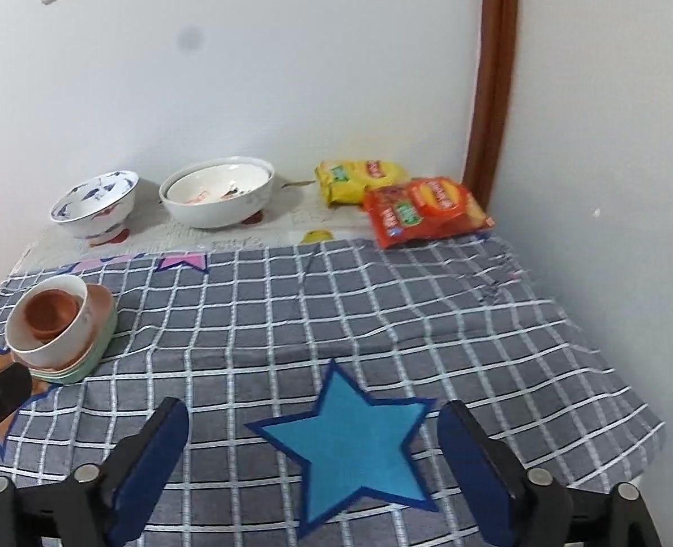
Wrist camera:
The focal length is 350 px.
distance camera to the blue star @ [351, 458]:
27 centimetres.
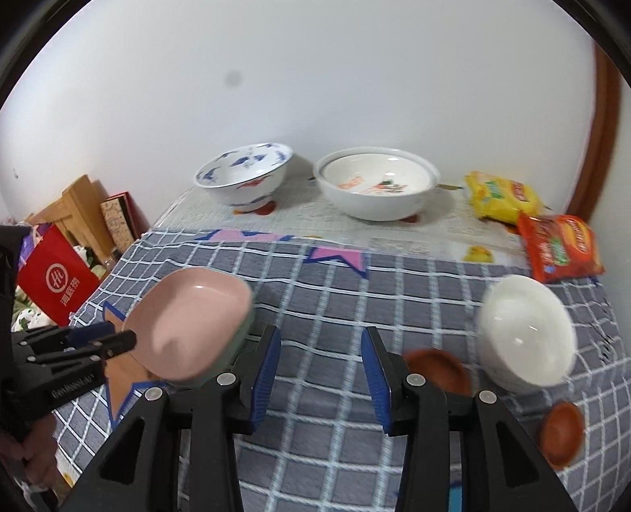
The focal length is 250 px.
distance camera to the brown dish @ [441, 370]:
18 centimetres.
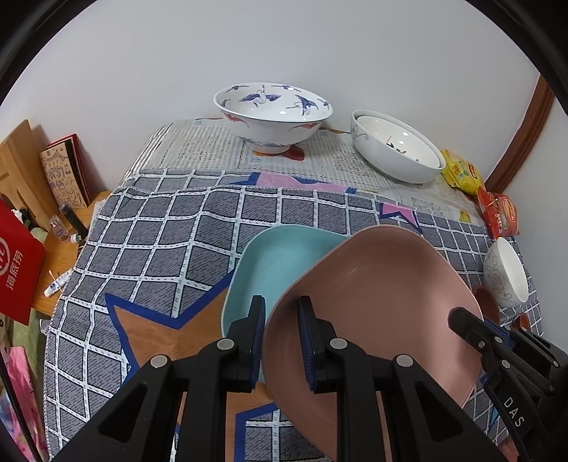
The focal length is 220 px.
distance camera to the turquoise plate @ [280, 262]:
20 centimetres.
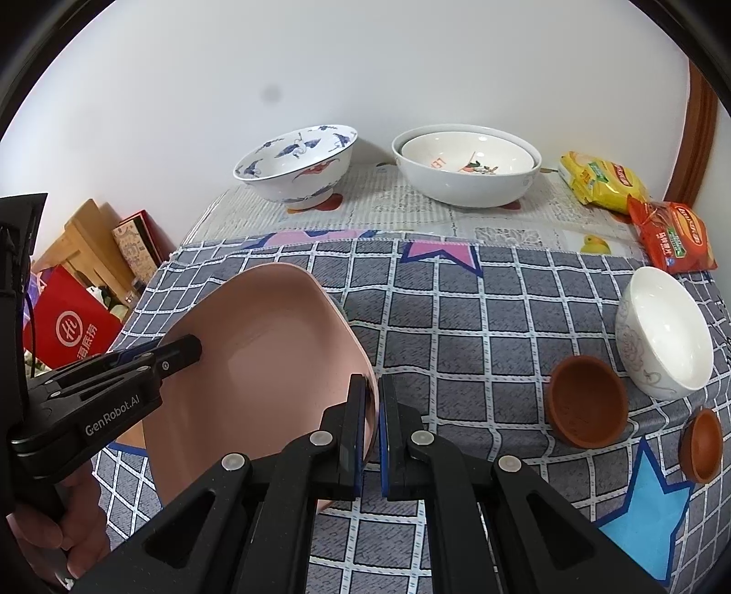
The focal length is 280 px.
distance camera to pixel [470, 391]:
19 centimetres.
